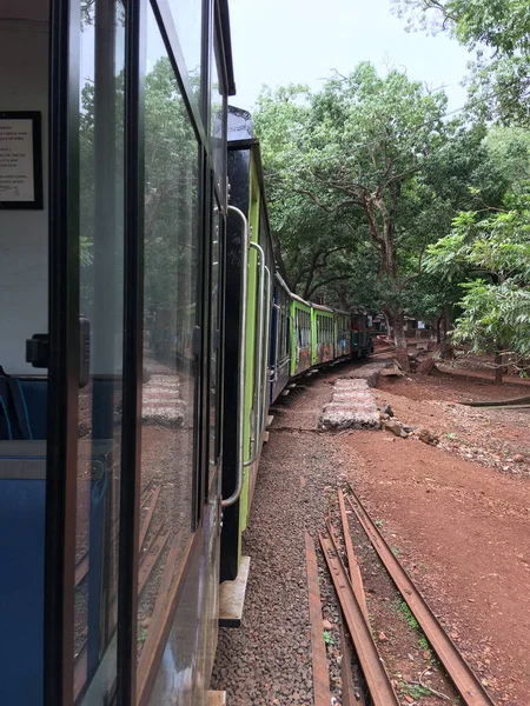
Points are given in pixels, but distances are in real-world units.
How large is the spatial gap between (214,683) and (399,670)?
1232 mm

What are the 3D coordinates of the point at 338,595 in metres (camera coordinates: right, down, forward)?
(0.58, 1.90, 4.02)

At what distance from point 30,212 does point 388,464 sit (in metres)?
6.32

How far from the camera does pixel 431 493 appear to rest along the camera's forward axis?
257 inches

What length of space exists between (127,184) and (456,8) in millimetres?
13073

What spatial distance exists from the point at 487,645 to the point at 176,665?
314 cm

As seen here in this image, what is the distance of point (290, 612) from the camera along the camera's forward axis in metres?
3.72

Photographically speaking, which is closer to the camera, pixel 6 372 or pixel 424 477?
pixel 6 372

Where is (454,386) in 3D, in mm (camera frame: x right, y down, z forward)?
(7732, 1373, 21031)

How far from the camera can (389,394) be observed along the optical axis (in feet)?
48.9

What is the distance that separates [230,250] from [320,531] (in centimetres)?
354

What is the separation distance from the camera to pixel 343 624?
370 centimetres

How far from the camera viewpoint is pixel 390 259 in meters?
19.7

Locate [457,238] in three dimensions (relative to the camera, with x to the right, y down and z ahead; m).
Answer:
(3.57, -2.13, 9.53)

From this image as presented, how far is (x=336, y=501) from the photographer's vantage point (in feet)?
20.0

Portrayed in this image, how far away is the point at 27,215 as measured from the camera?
2371mm

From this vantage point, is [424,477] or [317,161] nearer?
[424,477]

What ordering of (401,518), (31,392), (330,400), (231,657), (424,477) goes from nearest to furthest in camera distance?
(31,392) < (231,657) < (401,518) < (424,477) < (330,400)

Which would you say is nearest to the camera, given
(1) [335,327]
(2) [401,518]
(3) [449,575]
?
(3) [449,575]

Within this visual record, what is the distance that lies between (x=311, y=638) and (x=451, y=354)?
23.5 metres

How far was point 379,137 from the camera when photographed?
17.3 m

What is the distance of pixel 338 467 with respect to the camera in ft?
24.4

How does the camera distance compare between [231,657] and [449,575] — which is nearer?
[231,657]
